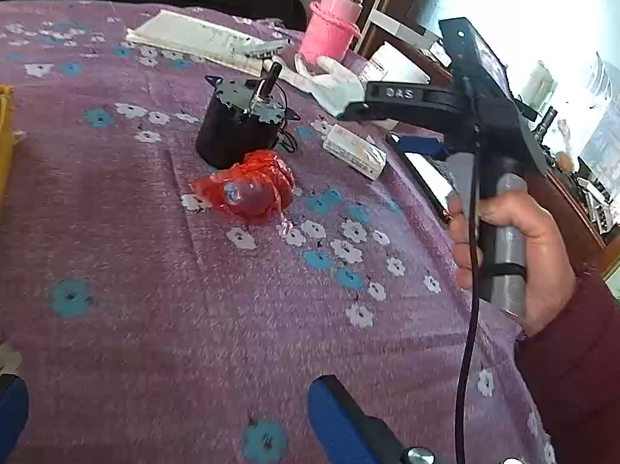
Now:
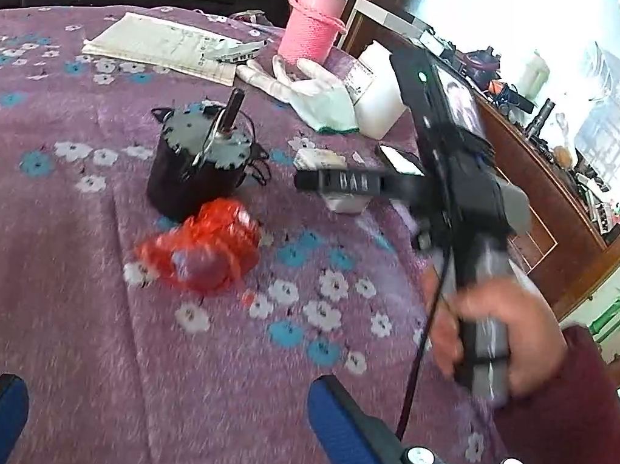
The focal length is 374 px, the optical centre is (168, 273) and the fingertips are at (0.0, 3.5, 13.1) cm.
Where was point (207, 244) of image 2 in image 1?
[254, 177]
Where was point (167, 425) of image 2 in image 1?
[225, 316]
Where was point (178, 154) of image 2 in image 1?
[229, 108]
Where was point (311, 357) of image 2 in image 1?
[339, 280]
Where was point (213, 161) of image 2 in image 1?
[257, 115]
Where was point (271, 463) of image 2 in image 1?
[314, 357]
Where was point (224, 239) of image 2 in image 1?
[268, 175]
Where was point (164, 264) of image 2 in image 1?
[216, 195]
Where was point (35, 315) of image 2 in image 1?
[107, 227]
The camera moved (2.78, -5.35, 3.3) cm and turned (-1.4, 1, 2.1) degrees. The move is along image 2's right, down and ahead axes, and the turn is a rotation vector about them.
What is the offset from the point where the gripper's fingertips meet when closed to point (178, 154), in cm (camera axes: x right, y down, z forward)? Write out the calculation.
Match in image 1: (229, 108)
Lens distortion: too large to triangulate
Depth ≈ 20.7 cm
Right of the camera ≈ 0.5 cm
Down from the camera ≈ -6.8 cm
From the fingertips = (right, down, depth) - fingertips = (0.5, -6.8, 20.7) - (0.0, 3.5, 13.1) = (0.5, -10.3, 7.6) cm
Would the fingertips close on that exact spot? no
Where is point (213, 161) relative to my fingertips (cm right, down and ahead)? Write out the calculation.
Match in image 1: (257, 115)
Lens distortion: too large to triangulate
Depth ≈ 20.6 cm
Right of the camera ≈ 2.6 cm
Down from the camera ≈ -6.4 cm
From the fingertips = (right, down, depth) - fingertips = (2.6, -6.4, 20.6) - (0.0, 3.5, 13.1) = (2.6, -9.9, 7.5) cm
Would the fingertips close on that exact spot? no
